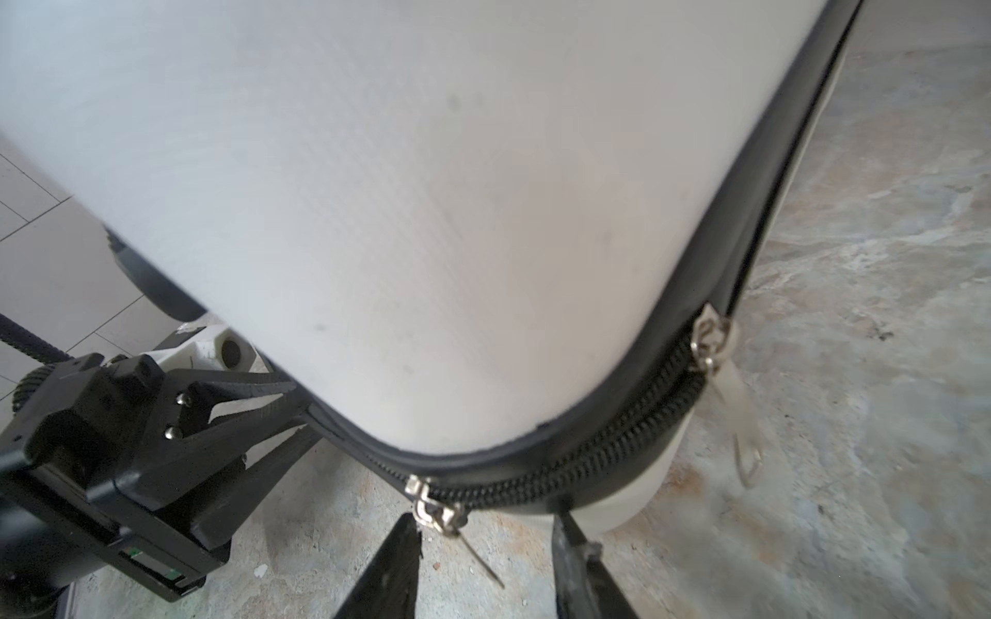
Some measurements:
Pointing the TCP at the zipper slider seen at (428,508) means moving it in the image up.
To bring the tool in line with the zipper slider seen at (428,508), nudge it left.
